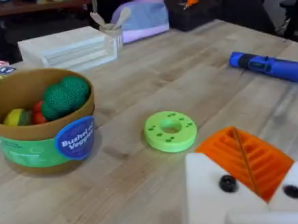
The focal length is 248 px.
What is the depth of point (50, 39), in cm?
59.1
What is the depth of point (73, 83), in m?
0.340
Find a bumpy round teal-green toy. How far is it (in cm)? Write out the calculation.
Pixel: (65, 96)
Edges: (41, 110), (87, 83)
Size in the image = sqrt((87 - 41)^2 + (110 - 83)^2) = 53 px
Actual size: about 7.0 cm
Depth = focal length * actual size / size in the image = 248 * 7.0 / 53 = 32.8 cm
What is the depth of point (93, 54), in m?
0.614
